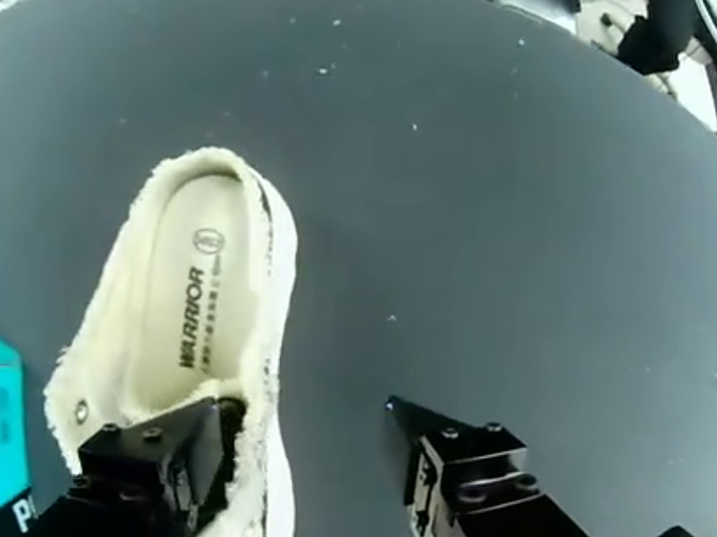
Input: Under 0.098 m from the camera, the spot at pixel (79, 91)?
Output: no
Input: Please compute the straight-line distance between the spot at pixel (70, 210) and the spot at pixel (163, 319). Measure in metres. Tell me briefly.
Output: I'd say 0.129 m.
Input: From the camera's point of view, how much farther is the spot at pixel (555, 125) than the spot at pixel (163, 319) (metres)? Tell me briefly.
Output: Estimated 0.039 m.
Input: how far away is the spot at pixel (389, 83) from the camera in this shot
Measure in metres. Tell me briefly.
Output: Close to 0.199 m.
